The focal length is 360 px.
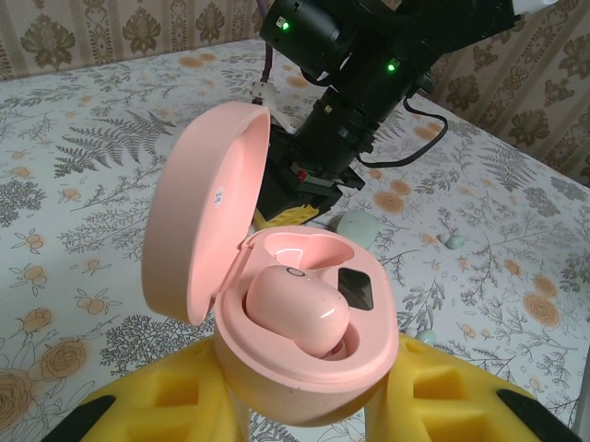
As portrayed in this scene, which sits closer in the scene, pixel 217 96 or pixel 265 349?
pixel 265 349

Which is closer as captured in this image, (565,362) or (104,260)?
(104,260)

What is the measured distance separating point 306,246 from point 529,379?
33.0 cm

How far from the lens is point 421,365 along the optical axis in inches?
2.75

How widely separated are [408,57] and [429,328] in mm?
237

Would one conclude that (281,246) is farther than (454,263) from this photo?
No

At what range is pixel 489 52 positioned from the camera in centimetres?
65.8

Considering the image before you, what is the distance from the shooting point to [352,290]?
84mm

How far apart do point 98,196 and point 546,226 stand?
1.849 ft

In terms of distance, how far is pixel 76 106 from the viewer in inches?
17.71

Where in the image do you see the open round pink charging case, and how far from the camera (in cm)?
[304, 323], 6.7 cm

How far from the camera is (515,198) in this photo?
0.53 meters

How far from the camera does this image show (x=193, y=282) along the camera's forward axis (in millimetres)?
78

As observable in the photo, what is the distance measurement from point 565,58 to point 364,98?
0.53m

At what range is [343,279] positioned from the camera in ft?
0.29

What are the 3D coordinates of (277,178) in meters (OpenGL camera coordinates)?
(-0.019, 0.038, -0.319)

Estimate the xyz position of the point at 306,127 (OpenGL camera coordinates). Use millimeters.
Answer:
(7, 83, -315)

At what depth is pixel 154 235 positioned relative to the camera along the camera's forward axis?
69mm
